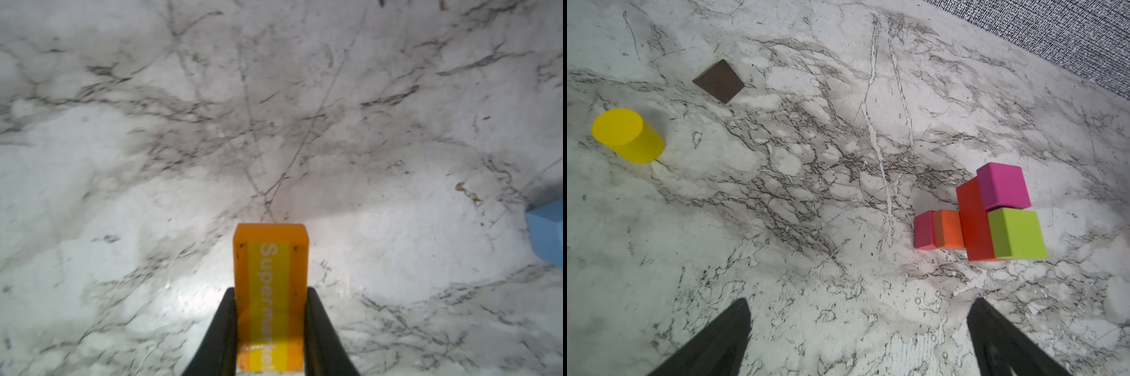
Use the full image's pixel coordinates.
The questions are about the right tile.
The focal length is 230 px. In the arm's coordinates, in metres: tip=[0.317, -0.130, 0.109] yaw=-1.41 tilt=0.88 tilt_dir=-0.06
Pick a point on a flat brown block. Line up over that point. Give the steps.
Flat brown block: pixel (718, 80)
Spot straight below the gripper: (823, 297)
Offset right in the picture ~ -0.113 m
Offset up in the picture ~ 0.179 m
Picture right, in the arm's axes = (cos(yaw), sin(yaw)) = (cos(-1.41), sin(-1.41)) = (0.160, -0.987)
Picture up, in the arm's axes = (-sin(yaw), cos(yaw)) = (0.987, 0.160)
Move = offset right * picture right + offset up * picture up = -0.113 * (0.160, -0.987) + 0.179 * (0.987, 0.160) = (0.159, 0.140) m
New position = tip + move = (0.317, -0.130) + (0.159, 0.140) = (0.476, 0.010) m
Distance to move = sqrt(0.159**2 + 0.140**2) = 0.212 m
Lined up to begin with (within 0.02 m)? 0.212 >= 0.02, so no
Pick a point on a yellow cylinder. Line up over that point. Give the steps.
Yellow cylinder: pixel (629, 136)
Spot straight below the gripper: (823, 297)
Offset right in the picture ~ -0.152 m
Offset up in the picture ~ 0.105 m
Picture right, in the arm's axes = (cos(yaw), sin(yaw)) = (cos(-1.41), sin(-1.41)) = (0.160, -0.987)
Picture up, in the arm's axes = (-sin(yaw), cos(yaw)) = (0.987, 0.160)
Move = offset right * picture right + offset up * picture up = -0.152 * (0.160, -0.987) + 0.105 * (0.987, 0.160) = (0.079, 0.167) m
New position = tip + move = (0.317, -0.130) + (0.079, 0.167) = (0.396, 0.037) m
Distance to move = sqrt(0.079**2 + 0.167**2) = 0.185 m
Lined up to begin with (within 0.02 m)? 0.185 >= 0.02, so no
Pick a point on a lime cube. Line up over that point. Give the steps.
Lime cube: pixel (1017, 233)
Spot straight below the gripper: (823, 297)
Offset right in the picture ~ 0.113 m
Offset up in the picture ~ 0.038 m
Picture right, in the arm's axes = (cos(yaw), sin(yaw)) = (cos(-1.41), sin(-1.41)) = (0.160, -0.987)
Picture up, in the arm's axes = (-sin(yaw), cos(yaw)) = (0.987, 0.160)
Move = offset right * picture right + offset up * picture up = 0.113 * (0.160, -0.987) + 0.038 * (0.987, 0.160) = (0.056, -0.105) m
New position = tip + move = (0.317, -0.130) + (0.056, -0.105) = (0.373, -0.235) m
Distance to move = sqrt(0.056**2 + (-0.105)**2) = 0.119 m
Lined up to begin with (within 0.02 m)? 0.119 >= 0.02, so no
